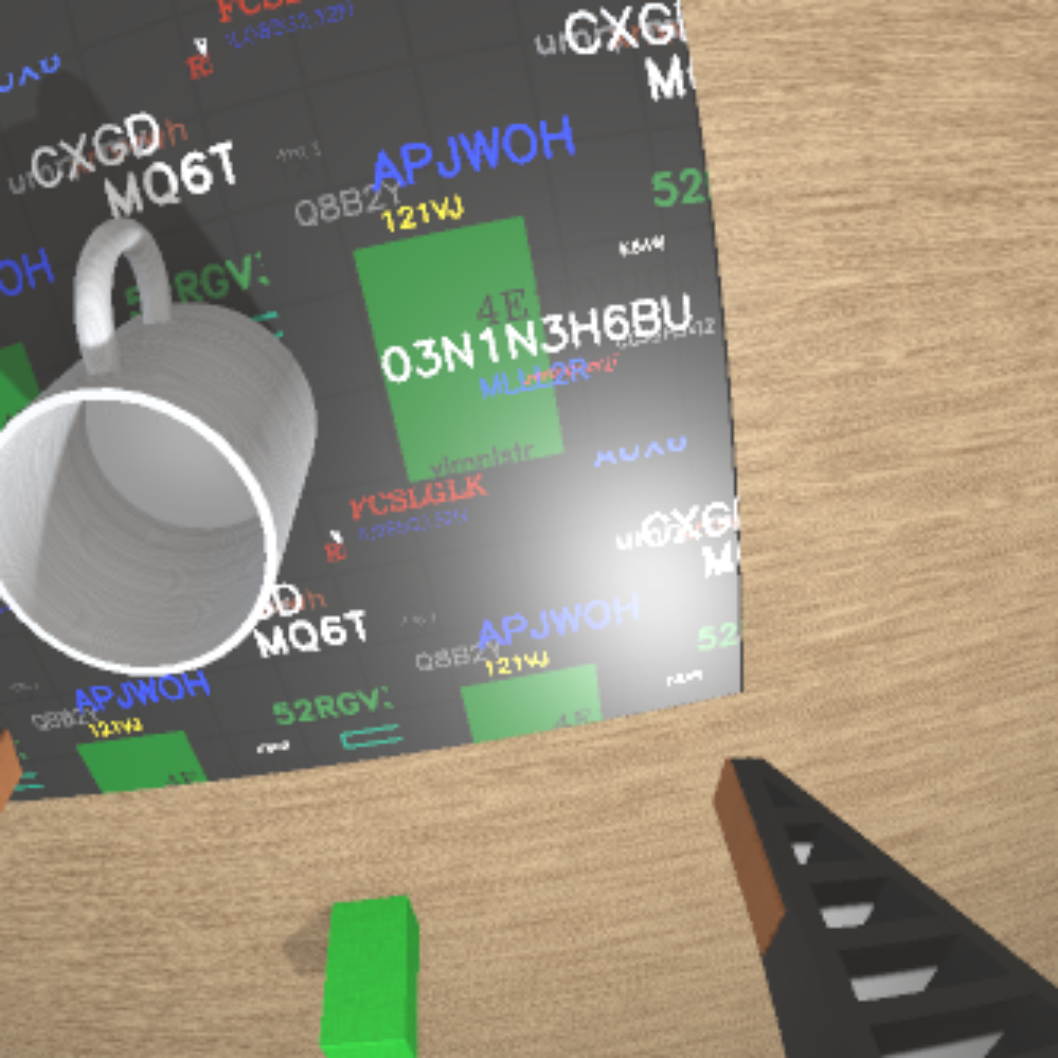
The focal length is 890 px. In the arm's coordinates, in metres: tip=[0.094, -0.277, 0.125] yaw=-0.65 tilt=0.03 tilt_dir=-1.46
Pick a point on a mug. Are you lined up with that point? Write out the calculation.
Mug: at (144, 490)
Where the gripper would land: (396, 370)
Gap right in the picture ~ -0.093 m
Gap up in the picture ~ -0.044 m
Picture right, in the arm's axes = (cos(yaw), sin(yaw)) = (cos(-0.65), sin(-0.65)) = (0.796, -0.605)
Picture up, in the arm's axes = (-sin(yaw), cos(yaw)) = (0.605, 0.796)
Move = gap right * picture right + gap up * picture up = -0.093 * (0.796, -0.605) + (-0.044) * (0.605, 0.796) = (-0.101, 0.021) m
New position = tip + move = (0.094, -0.277) + (-0.101, 0.021) = (-0.007, -0.256) m
Distance to move = sqrt((-0.101)**2 + 0.021**2) = 0.103 m
Lined up (within 0.02 m)? 0.103 >= 0.02, so no
